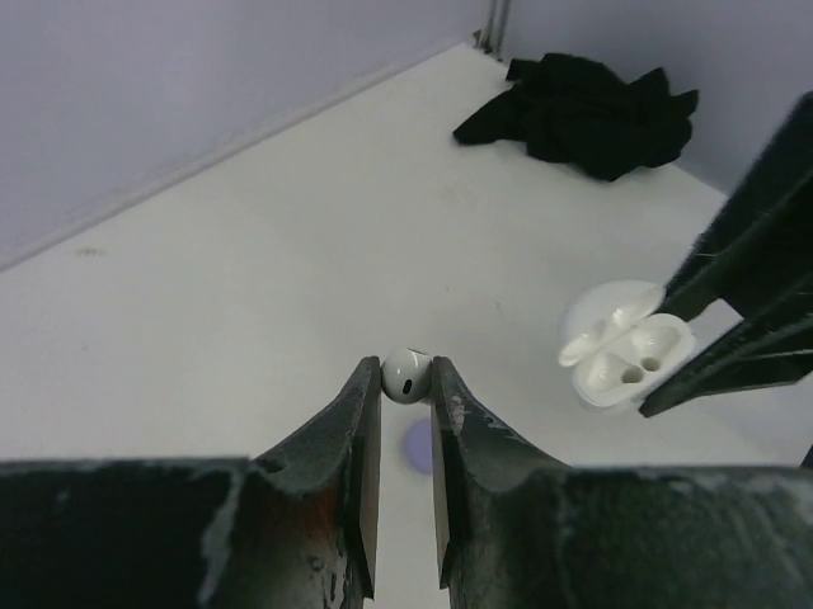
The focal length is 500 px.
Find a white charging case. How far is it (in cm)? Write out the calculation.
Position in the image: (623, 349)
Edges: (588, 292), (652, 389)
Span in the image = √((652 − 588)² + (389 − 292)²) = 116 px
Actual span ≈ 4.1 cm
Distance from the camera = focal length × actual span ÷ span in the image = 500 × 4.1 ÷ 116 = 17.7 cm
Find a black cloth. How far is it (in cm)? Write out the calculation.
Position in the image: (574, 113)
Edges: (488, 102), (691, 133)
Span in the image = √((691 − 488)² + (133 − 102)²) = 205 px
Actual span ≈ 26.9 cm
Distance from the camera = focal length × actual span ÷ span in the image = 500 × 26.9 ÷ 205 = 65.6 cm
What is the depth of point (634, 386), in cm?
17.6
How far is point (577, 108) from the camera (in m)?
0.620
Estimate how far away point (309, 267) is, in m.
0.551
